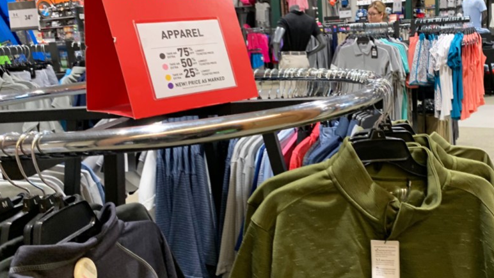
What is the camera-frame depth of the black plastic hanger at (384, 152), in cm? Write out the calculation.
Edge pixels: (355, 152), (425, 166)
Physical size across the line of sight ≈ 16.8 cm
Apparent size = sqrt((425 - 355)^2 + (166 - 152)^2) = 71 px
Focal length ≈ 470 px
Depth = focal length * physical size / apparent size = 470 * 16.8 / 71 = 111.2 cm
